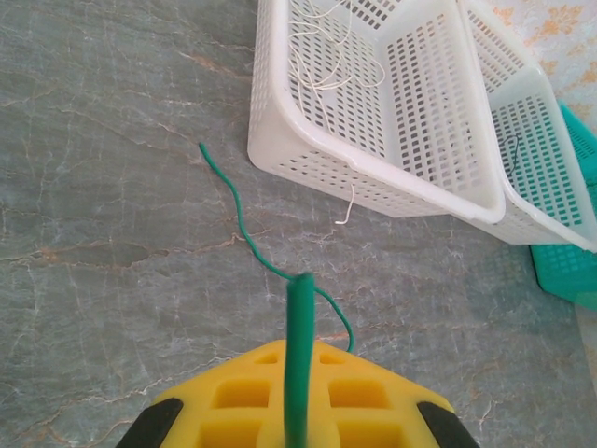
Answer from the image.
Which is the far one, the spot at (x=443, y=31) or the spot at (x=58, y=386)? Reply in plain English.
Of the spot at (x=443, y=31) and the spot at (x=58, y=386), the one with the larger depth is the spot at (x=443, y=31).

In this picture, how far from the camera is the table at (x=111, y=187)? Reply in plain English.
The distance between the lens and the table at (x=111, y=187) is 0.244 metres.

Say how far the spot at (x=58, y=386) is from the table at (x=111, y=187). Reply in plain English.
A string stretched from the spot at (x=58, y=386) to the table at (x=111, y=187) would measure 0.122 metres.

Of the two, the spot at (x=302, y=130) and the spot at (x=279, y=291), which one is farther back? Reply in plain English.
Of the pair the spot at (x=302, y=130) and the spot at (x=279, y=291), the one farther out is the spot at (x=279, y=291).

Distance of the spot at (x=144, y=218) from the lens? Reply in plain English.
The distance between the lens and the spot at (x=144, y=218) is 0.250 metres.

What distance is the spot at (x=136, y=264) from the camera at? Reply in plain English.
The spot at (x=136, y=264) lies at roughly 0.238 metres from the camera.

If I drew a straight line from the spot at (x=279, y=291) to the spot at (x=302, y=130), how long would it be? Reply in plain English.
The spot at (x=302, y=130) lies at a distance from the spot at (x=279, y=291) of about 0.137 metres.

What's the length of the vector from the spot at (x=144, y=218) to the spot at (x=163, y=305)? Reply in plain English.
Taking depth into account, the spot at (x=144, y=218) and the spot at (x=163, y=305) are 0.060 metres apart.

